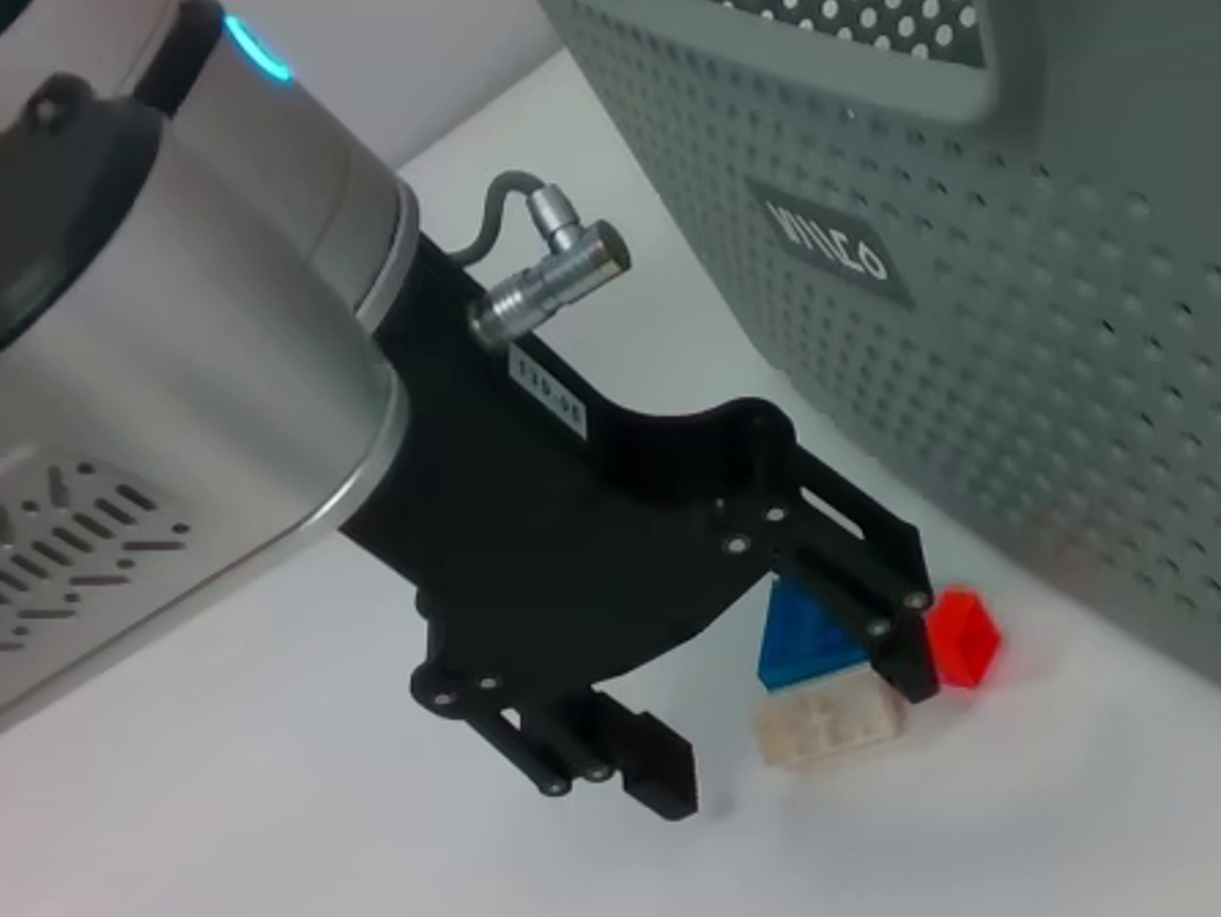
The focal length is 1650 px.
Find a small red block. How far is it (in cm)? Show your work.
Location: (962, 630)
Edges: (965, 589), (965, 685)
Size in the image = 685 - 589 = 96 px
True size ≈ 2.1 cm
Distance from the camera = focal length × true size / size in the image = 1650 × 2.1 / 96 = 36.1 cm
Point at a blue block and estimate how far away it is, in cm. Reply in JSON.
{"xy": [808, 647], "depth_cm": 38.8}
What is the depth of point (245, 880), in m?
0.440
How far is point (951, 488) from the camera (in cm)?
37.4
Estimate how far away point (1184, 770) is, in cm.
33.0
